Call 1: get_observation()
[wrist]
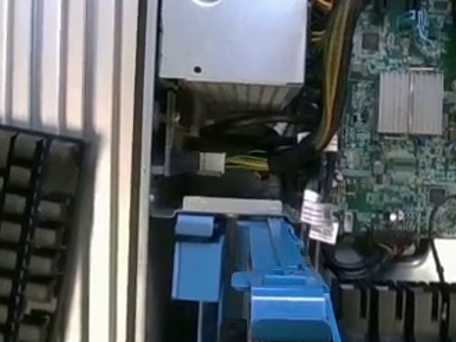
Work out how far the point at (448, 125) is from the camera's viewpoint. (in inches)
14.9 in
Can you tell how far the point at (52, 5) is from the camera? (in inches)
16.0 in
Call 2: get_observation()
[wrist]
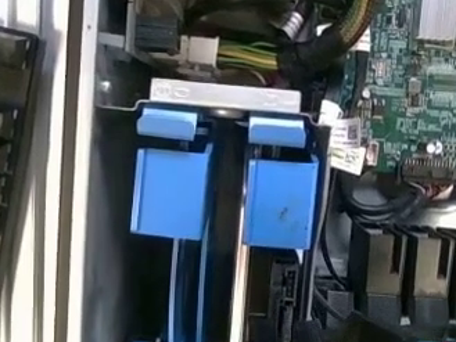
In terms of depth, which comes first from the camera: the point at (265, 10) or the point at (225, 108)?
the point at (225, 108)
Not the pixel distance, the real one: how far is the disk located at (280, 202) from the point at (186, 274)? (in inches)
2.1 in
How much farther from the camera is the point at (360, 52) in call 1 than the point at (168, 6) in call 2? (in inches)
7.1 in
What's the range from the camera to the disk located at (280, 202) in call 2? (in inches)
6.5 in
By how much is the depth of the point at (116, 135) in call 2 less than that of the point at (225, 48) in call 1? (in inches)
2.7 in
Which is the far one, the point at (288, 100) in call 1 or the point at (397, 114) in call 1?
the point at (397, 114) in call 1
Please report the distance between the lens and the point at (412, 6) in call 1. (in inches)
14.4 in
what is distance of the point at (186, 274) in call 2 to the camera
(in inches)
7.8 in
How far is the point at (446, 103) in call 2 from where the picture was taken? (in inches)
11.6 in
